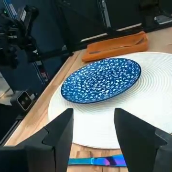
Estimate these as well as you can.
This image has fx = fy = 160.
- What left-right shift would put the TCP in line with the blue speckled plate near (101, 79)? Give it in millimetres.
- 50 millimetres to the right
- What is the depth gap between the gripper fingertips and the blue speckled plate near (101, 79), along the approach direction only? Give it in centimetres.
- 30.0 centimetres
